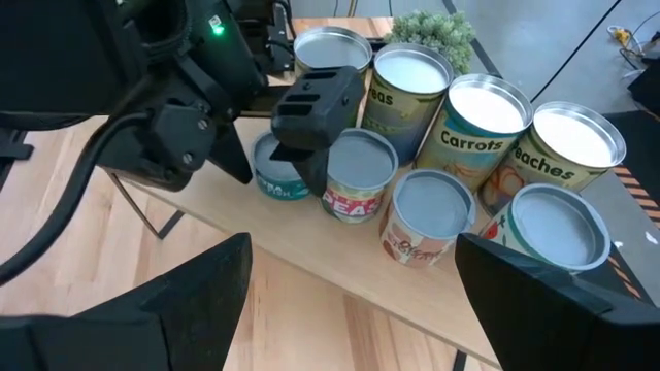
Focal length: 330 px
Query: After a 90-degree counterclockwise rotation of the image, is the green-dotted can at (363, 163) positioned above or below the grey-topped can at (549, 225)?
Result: below
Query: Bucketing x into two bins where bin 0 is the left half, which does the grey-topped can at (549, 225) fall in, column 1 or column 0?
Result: column 1
